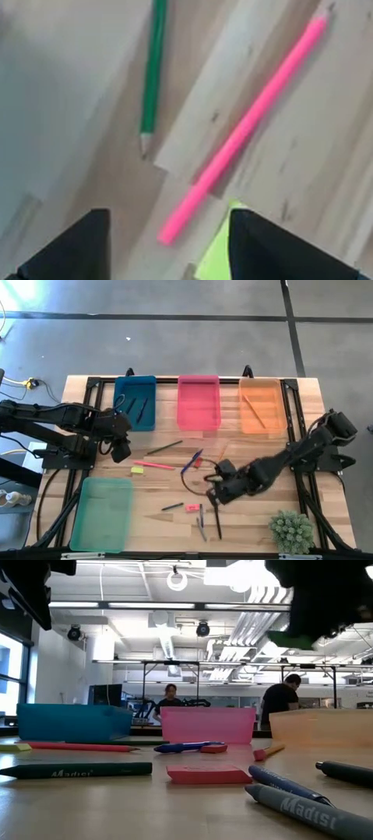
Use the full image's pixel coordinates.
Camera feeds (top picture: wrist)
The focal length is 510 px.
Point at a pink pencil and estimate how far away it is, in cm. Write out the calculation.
Location: (246, 127)
Edge pixels: (161, 243), (327, 13)
Size in pixels = sqrt((327 - 161)**2 + (243 - 13)**2) = 284 px
Physical size ~ 16.8 cm
Distance from the camera = focal length * physical size / size in pixels = 510 * 16.8 / 284 = 30.2 cm
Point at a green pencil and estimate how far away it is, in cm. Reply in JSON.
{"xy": [159, 5], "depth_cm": 29.7}
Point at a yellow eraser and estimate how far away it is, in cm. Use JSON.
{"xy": [215, 255], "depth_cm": 28.9}
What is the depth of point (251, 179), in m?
0.295
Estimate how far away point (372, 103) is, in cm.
30.4
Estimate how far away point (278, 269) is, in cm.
7.9
